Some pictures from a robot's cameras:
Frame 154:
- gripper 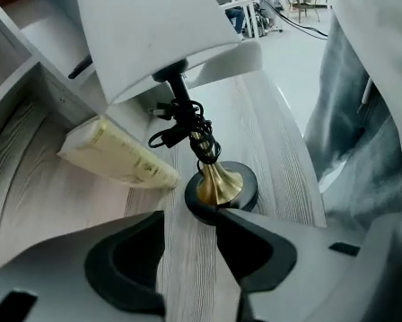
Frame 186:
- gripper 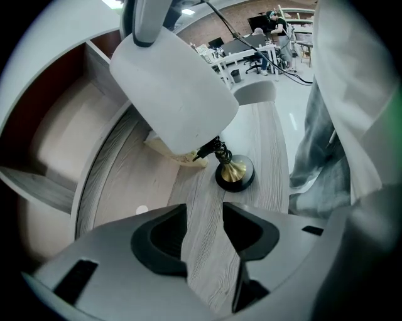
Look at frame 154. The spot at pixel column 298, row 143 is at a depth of 280 millimetres.
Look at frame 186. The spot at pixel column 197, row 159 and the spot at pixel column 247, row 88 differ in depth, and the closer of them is the spot at pixel column 197, row 159.
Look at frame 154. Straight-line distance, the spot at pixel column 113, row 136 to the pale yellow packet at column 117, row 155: 34 millimetres.
